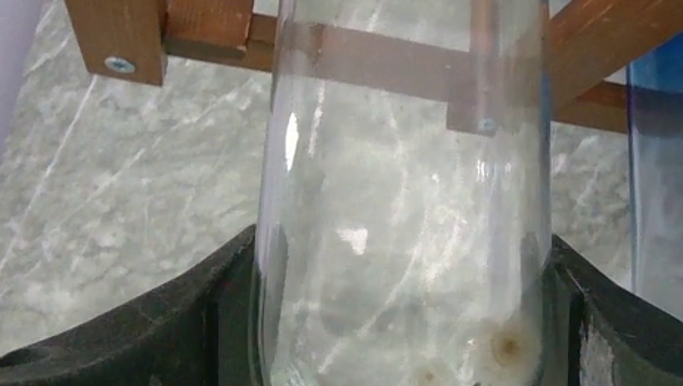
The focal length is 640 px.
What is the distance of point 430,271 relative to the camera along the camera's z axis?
0.368 ft

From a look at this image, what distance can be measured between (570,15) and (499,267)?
59 millimetres

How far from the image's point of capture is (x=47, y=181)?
46.9 cm

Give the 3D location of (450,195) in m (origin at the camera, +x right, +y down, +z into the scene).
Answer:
(0.020, 0.000, 0.113)

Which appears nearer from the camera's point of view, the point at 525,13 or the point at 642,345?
the point at 642,345

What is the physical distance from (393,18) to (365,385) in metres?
0.07

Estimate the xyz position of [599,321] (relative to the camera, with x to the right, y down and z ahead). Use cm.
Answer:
(3.5, 1.8, 8.5)

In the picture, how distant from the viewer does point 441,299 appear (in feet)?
0.37

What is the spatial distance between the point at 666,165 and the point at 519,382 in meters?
0.08

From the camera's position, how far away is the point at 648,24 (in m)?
0.12

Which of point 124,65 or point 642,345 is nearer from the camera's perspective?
point 642,345

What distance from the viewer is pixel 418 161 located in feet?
0.37

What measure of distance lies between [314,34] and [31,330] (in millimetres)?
386

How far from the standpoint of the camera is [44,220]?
0.46 meters

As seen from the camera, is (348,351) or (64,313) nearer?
(348,351)

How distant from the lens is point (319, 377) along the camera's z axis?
0.11 m

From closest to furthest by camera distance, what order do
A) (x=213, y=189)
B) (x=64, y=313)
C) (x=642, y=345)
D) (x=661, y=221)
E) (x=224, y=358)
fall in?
(x=642, y=345)
(x=224, y=358)
(x=661, y=221)
(x=213, y=189)
(x=64, y=313)

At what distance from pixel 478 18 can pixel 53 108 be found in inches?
17.39

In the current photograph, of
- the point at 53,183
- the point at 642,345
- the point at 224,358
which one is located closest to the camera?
the point at 642,345

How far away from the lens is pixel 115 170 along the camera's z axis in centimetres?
43.1

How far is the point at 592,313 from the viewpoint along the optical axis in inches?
3.47

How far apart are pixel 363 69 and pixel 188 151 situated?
297mm

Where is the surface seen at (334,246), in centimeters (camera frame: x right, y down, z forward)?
(-0.1, 0.9, 11.4)
